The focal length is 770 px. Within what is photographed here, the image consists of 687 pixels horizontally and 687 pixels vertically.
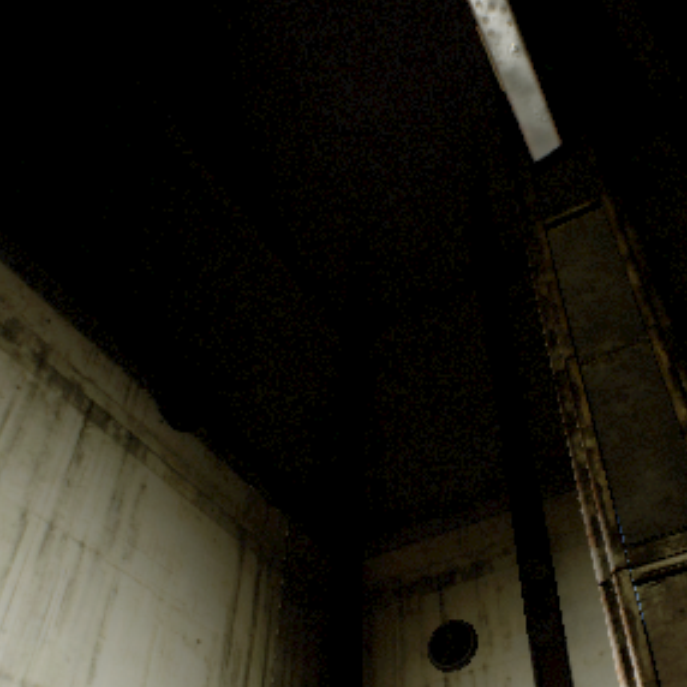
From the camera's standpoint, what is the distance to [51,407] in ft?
30.7

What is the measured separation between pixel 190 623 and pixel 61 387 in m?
3.21

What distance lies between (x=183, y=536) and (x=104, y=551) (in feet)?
4.67

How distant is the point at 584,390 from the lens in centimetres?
422

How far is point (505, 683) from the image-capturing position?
10142mm

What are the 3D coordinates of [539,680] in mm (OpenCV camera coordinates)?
(2680, 4669, 9694)

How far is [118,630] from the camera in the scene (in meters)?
8.61

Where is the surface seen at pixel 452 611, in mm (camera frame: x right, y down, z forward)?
(1725, 4275, 11529)

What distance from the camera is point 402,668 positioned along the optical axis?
11.3 meters

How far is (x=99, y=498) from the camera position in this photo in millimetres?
9320

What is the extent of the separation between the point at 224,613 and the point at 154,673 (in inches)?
63.9

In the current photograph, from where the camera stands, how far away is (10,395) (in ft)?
29.3

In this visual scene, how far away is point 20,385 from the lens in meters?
9.13

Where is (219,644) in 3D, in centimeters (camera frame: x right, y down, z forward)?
(-160, 399, 989)

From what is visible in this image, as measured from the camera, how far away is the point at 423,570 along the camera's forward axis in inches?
489
